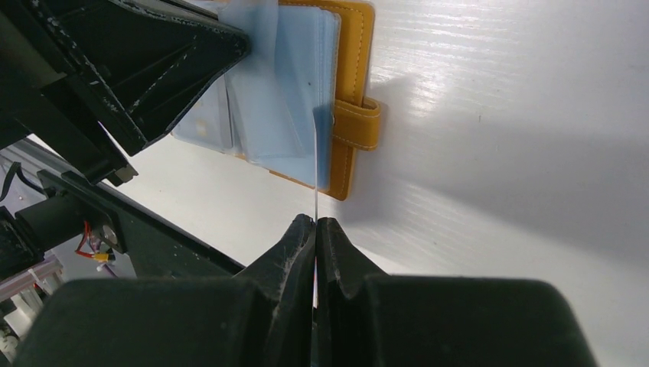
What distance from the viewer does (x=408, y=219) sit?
0.616 feet

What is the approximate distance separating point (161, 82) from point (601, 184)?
18.9 cm

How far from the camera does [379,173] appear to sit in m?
0.184

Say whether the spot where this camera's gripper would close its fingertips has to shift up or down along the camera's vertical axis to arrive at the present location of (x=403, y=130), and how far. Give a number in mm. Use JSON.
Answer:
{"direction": "up", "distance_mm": 44}

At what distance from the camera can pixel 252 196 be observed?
0.253m

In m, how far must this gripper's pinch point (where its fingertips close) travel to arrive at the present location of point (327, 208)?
0.068

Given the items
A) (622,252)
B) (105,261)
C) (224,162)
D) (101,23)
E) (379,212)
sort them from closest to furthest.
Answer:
1. (101,23)
2. (622,252)
3. (379,212)
4. (224,162)
5. (105,261)

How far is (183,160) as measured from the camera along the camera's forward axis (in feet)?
0.928

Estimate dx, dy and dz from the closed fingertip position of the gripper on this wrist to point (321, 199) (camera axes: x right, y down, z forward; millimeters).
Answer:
(2, -7, 67)

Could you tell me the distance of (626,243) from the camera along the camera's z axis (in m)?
0.135

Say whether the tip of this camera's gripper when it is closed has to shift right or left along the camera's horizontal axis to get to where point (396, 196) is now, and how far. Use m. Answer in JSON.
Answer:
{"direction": "right", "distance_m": 0.044}

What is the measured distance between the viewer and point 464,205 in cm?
16.6

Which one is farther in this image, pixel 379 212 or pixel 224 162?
pixel 224 162

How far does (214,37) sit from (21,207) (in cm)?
67.3

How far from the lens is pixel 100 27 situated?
11.4cm

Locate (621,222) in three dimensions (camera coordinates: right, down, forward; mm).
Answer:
(122, 16, 133)

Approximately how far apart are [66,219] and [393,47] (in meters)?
0.490

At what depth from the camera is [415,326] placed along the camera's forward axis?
0.031 m

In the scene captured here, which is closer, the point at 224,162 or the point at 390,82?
the point at 390,82

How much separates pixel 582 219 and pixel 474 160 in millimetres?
50

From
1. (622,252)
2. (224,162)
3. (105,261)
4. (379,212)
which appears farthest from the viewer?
(105,261)

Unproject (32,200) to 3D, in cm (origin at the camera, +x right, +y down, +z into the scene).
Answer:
(-50.5, 3.2, 56.9)

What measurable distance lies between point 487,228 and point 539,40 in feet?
0.286

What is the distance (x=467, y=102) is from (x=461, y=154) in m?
0.025

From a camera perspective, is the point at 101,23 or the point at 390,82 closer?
the point at 101,23

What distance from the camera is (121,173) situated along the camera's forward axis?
13.5cm

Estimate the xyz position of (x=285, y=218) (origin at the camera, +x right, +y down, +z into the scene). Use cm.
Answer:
(-2.7, 2.7, 24.5)
